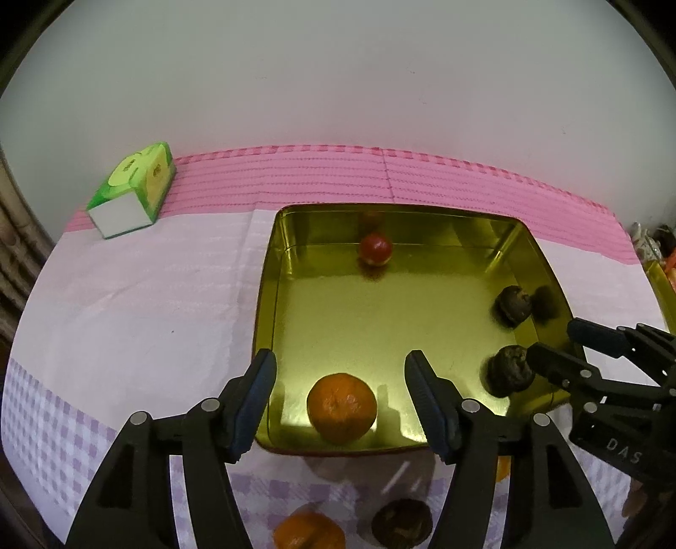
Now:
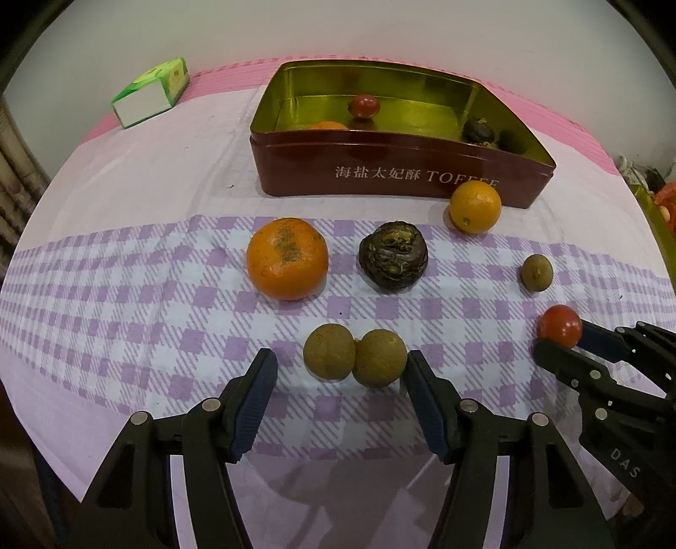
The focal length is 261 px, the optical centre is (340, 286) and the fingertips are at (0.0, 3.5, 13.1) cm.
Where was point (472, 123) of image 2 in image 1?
[510, 297]
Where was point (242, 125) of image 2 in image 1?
[234, 307]
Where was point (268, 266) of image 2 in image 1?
out of view
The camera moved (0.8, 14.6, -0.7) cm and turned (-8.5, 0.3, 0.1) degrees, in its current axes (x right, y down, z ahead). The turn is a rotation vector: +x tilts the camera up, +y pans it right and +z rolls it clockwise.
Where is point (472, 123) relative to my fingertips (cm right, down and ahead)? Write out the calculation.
In image 1: (510, 297)
Lens distortion: too large to triangulate
Depth ≈ 20.4 cm
Right of the camera ≈ 13.6 cm
Down from the camera ≈ -16.9 cm
Offset = (right, down, depth) - fingertips = (13.6, -16.9, 20.4) - (0.0, 3.5, 13.1) = (13.6, -20.4, 7.3) cm
Would closing now pinch that exact spot? no
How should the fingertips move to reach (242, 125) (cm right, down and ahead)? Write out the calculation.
In image 1: (234, 307)
Lens distortion: too large to triangulate
Depth ≈ 21.4 cm
Right of the camera ≈ -9.9 cm
Down from the camera ≈ -16.4 cm
Offset = (right, down, depth) - fingertips = (-9.9, -16.4, 21.4) - (0.0, 3.5, 13.1) = (-9.9, -19.9, 8.3) cm
Would closing now pinch that exact spot? no
